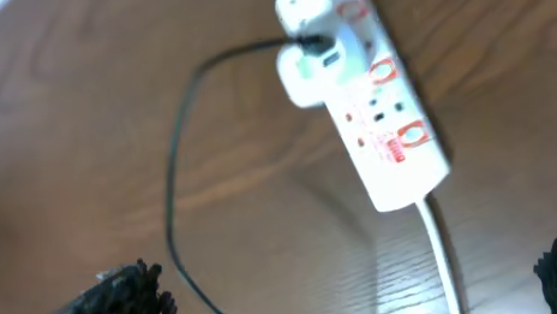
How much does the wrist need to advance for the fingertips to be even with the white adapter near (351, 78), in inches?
8.1 inches
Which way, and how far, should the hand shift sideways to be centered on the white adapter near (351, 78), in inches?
0.4 inches to the right
